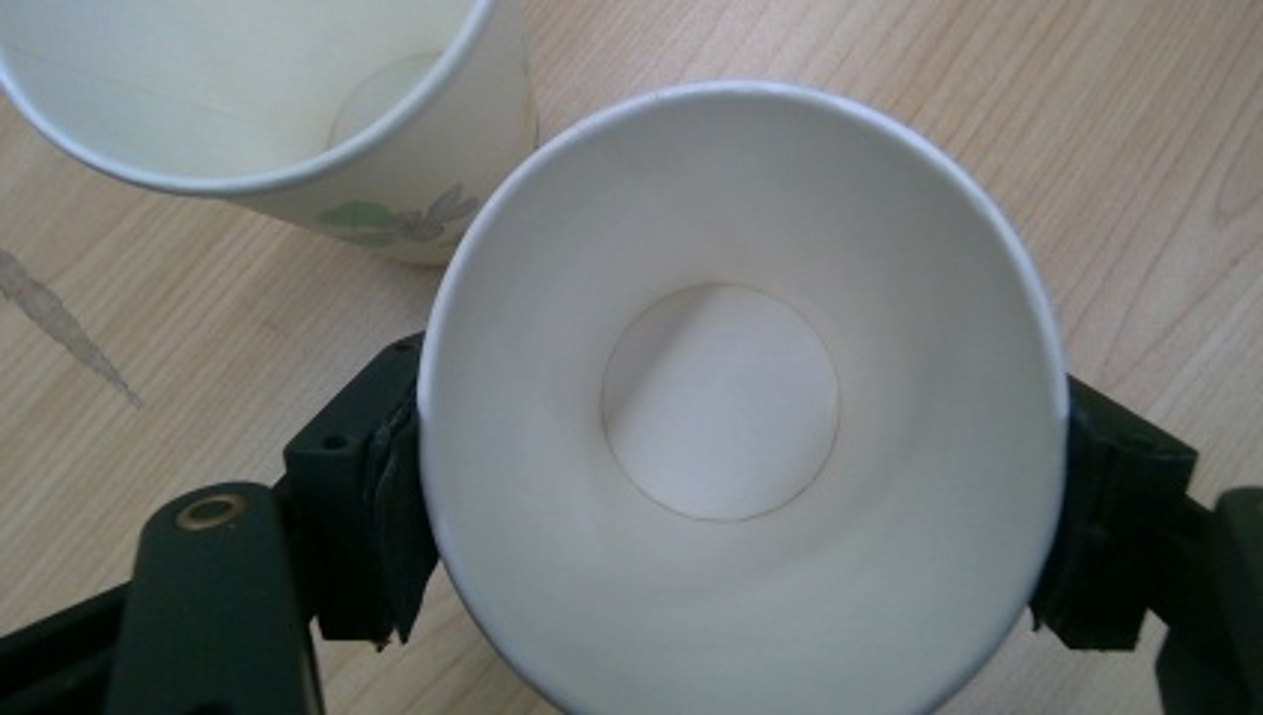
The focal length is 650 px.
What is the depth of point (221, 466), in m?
0.154
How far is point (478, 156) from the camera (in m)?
0.105
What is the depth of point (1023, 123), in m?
0.156
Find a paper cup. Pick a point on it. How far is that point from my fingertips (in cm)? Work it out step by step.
Where the fingertips would meet: pixel (686, 400), depth ≈ 11.4 cm
Paper cup: pixel (740, 403), depth ≈ 13.2 cm
Ahead = object depth − fingertip depth = 13.2 − 11.4 = 1.8 cm
Right of the fingertips ≈ 1.2 cm
Down from the fingertips ≈ 0.2 cm
Distance = √(ahead² + right² + down²) = √(1.8² + 1.2² + 0.2²) = 2.2 cm
